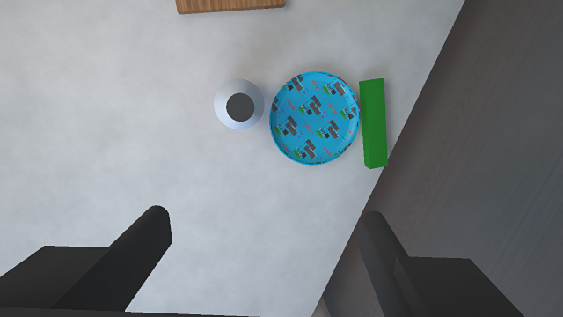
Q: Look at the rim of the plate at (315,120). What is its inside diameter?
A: 15.5 centimeters
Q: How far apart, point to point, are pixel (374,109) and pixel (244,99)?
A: 26.9 centimeters
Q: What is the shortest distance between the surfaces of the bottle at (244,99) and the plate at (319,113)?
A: 2.2 centimeters
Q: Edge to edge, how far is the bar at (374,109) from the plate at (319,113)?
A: 0.8 centimeters
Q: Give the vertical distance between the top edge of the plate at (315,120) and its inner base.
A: 1.0 centimeters
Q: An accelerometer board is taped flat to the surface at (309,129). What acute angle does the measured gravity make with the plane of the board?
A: 90 degrees
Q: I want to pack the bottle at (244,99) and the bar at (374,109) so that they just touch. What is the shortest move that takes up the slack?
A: 17.9 centimeters
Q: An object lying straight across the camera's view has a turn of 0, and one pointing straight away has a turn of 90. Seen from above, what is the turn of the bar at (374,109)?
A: 82 degrees
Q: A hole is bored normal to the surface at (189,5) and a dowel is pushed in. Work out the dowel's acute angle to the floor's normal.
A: 2 degrees
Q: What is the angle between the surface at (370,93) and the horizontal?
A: 1 degree
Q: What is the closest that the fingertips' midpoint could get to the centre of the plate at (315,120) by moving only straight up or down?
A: 12.4 centimeters
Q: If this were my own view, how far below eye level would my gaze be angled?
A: 73 degrees
